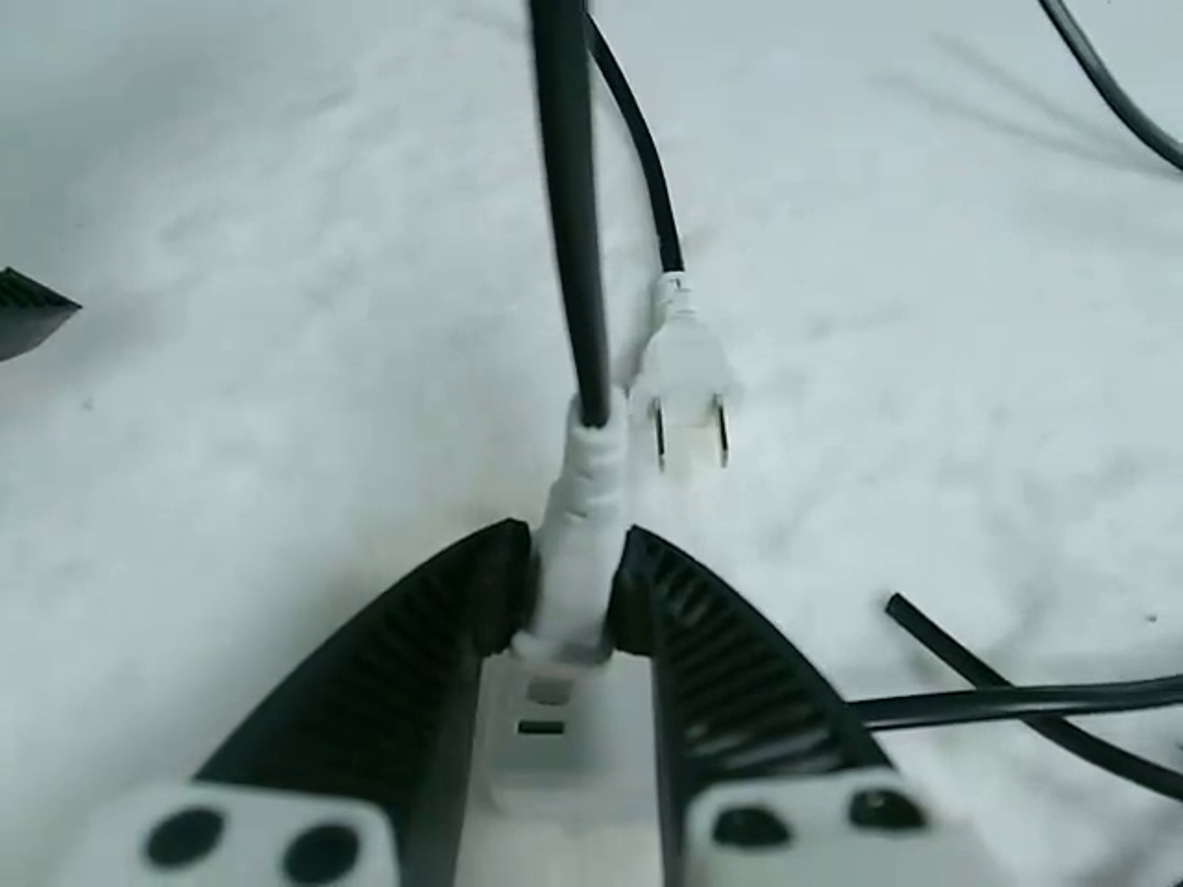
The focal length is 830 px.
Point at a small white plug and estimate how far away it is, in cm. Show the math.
Pixel: (684, 383)
Endpoints: (640, 370), (731, 370)
Size in pixels = 731 - 640 = 91 px
True size ≈ 1.9 cm
Distance from the camera = focal length * true size / size in pixels = 830 * 1.9 / 91 = 17.3 cm
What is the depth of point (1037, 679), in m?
0.15
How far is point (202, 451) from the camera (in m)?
0.17
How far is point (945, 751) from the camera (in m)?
0.15
